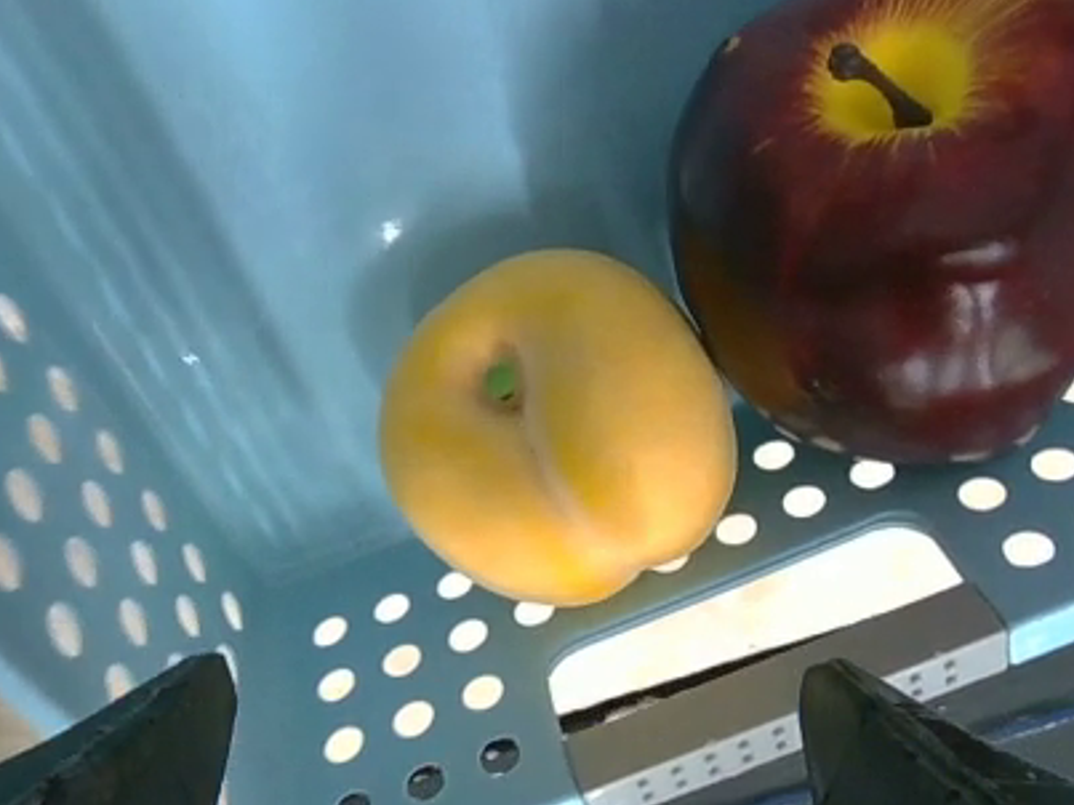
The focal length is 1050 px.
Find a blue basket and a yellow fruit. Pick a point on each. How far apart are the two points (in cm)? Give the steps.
Blue basket: at (49, 254), depth ≈ 18.9 cm
Yellow fruit: at (552, 422), depth ≈ 16.9 cm
Offset across the image ≈ 9.7 cm
Depth offset = 18.9 - 16.9 = 2.0 cm
Total distance = sqrt(offset across the image^2 + depth offset^2) = sqrt(9.7^2 + 2.0^2) = 9.9 cm
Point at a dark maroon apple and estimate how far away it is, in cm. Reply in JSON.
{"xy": [923, 193], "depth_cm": 14.4}
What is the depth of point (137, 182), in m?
0.184
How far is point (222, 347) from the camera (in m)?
0.207
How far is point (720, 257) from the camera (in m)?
0.163
